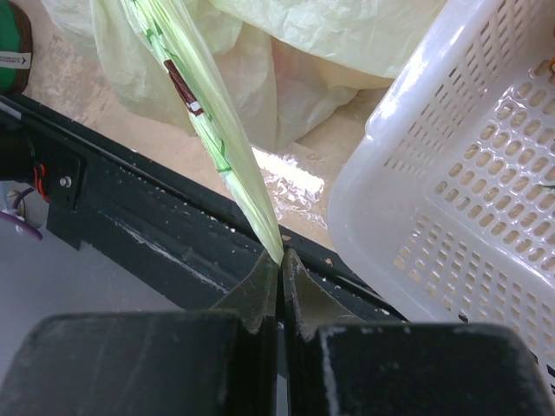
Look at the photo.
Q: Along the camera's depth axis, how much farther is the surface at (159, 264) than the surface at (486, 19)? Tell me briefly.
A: Around 22.6 cm, I think.
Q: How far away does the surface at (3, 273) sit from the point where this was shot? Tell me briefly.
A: About 50.8 cm.
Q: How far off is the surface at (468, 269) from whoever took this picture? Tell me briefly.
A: Roughly 21.2 cm from the viewpoint.
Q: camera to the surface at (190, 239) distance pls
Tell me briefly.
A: 35.0 cm or so.
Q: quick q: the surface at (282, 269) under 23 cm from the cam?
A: yes
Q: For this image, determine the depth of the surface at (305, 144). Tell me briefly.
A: Estimated at 28.9 cm.
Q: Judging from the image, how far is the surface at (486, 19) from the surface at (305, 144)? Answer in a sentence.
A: My estimate is 16.2 cm.
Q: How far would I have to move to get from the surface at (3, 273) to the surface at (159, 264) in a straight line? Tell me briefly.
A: Somewhere around 32.1 cm.
